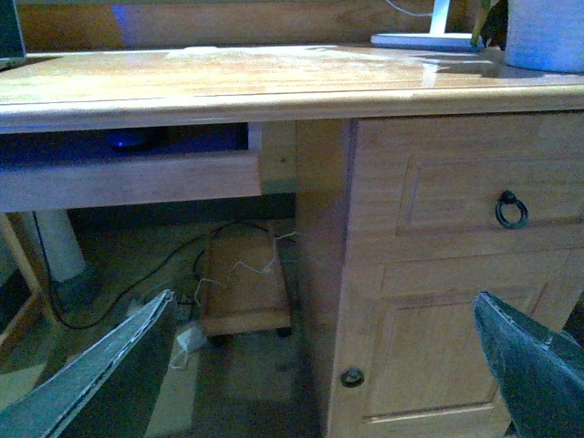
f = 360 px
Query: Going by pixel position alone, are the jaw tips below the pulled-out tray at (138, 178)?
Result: yes
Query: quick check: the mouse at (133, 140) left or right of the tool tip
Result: left
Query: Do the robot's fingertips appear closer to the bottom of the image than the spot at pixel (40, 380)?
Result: no
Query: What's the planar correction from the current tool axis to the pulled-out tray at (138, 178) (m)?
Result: left: 0.167 metres / down: 0.077 metres
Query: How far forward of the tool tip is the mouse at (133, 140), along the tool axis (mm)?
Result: about 286 millimetres
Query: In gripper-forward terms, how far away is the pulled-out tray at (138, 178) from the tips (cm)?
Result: about 26.9 centimetres
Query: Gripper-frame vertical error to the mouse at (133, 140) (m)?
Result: down: 0.042 metres
